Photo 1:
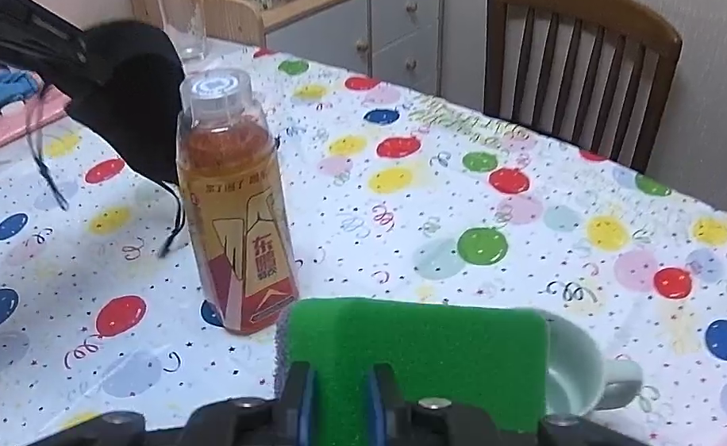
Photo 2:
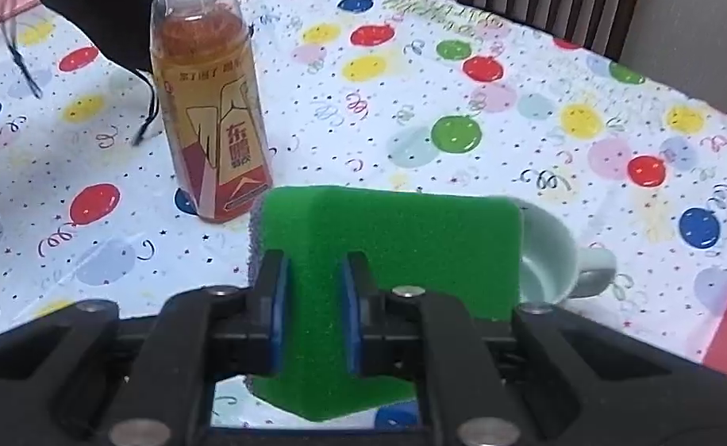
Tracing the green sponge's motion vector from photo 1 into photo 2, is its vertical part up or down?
up

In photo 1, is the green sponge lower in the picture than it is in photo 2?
yes

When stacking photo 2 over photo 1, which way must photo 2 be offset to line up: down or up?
down

